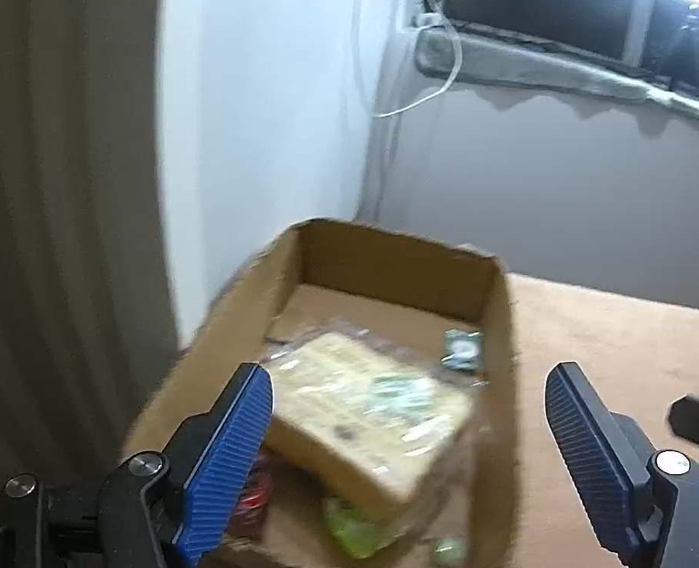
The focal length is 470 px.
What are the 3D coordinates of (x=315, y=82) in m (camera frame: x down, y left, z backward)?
(-0.181, 0.034, -0.399)

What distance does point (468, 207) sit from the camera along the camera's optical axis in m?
0.84

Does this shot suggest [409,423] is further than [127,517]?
Yes

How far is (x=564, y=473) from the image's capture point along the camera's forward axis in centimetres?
25.3

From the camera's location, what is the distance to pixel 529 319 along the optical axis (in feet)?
1.26

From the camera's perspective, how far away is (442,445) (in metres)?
0.21

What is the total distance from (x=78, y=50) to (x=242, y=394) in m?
0.16

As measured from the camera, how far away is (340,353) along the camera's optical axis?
0.820 feet

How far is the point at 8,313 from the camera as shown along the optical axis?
23.7cm

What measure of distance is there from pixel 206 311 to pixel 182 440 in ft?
0.59

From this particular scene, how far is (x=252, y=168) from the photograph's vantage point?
0.30 m

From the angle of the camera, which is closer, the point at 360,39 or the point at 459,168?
the point at 360,39

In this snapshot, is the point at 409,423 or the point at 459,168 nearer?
the point at 409,423

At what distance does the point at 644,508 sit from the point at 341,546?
180mm

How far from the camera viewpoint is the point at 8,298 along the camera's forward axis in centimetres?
23.5

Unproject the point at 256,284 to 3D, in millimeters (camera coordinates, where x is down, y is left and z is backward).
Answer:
(1, 62, -309)

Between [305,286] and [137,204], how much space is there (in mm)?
212

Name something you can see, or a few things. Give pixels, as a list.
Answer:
- cardboard box [495,319]
